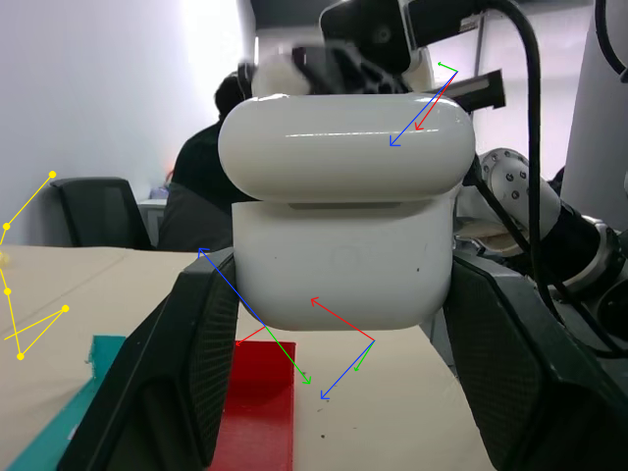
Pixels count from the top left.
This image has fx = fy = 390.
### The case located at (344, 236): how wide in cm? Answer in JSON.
{"value_cm": 5.0}

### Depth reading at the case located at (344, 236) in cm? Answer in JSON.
{"value_cm": 8.3}

